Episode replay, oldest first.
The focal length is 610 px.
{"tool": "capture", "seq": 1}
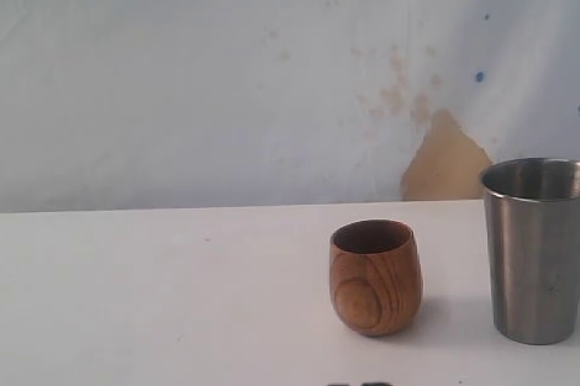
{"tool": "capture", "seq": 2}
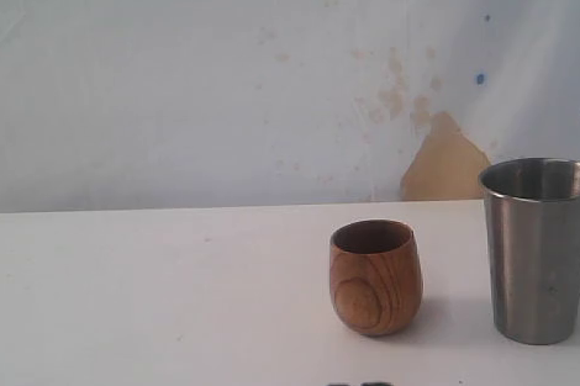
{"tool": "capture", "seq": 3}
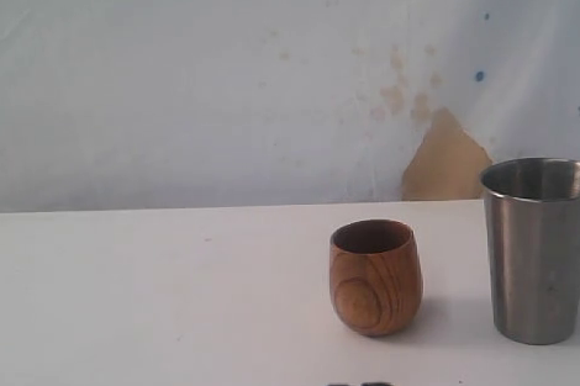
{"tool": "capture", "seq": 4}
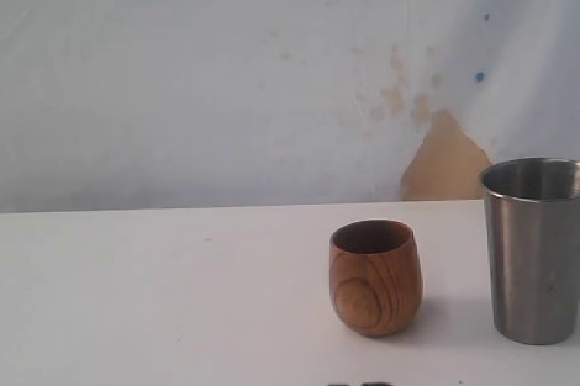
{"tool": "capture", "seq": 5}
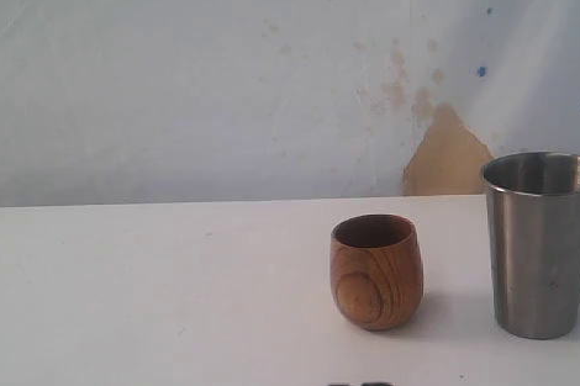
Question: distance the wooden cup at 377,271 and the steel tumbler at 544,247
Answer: I'd say 11.3 cm.

